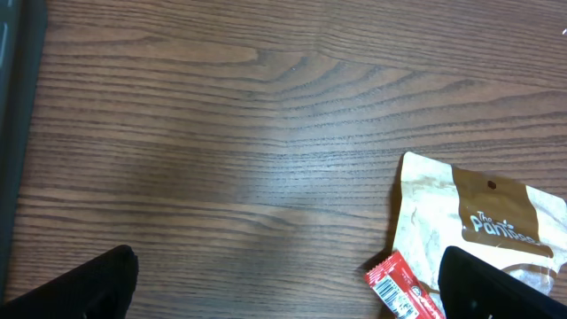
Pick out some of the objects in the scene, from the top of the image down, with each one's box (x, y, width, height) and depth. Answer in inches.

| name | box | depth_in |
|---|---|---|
| white and brown packet | [393, 152, 174, 157] | 8.5 |
| red packet with barcode | [366, 252, 79, 67] | 8.3 |

